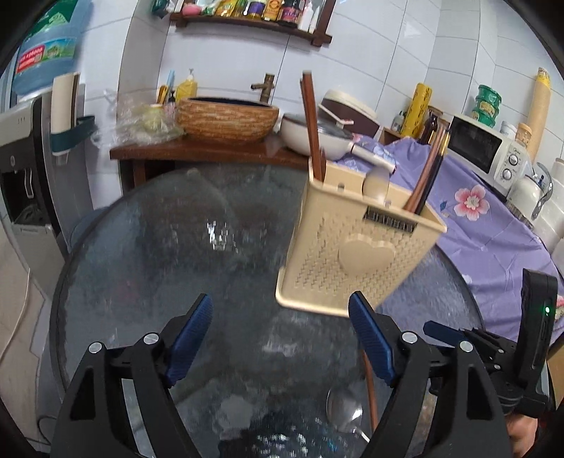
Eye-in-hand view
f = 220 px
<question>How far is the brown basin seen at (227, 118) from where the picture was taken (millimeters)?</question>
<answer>Approximately 579 millimeters.</answer>
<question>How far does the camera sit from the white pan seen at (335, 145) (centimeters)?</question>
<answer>Maybe 69 centimeters.</answer>
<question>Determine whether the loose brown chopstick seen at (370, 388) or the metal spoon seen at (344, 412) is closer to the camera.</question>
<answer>The metal spoon is nearer the lens.</answer>
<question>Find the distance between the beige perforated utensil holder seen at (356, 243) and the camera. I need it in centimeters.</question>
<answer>Approximately 18 centimeters.</answer>
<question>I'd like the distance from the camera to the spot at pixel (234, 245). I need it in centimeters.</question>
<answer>Around 31 centimeters.</answer>
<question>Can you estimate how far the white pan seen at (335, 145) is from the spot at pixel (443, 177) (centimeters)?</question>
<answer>Around 52 centimeters, point to point.</answer>
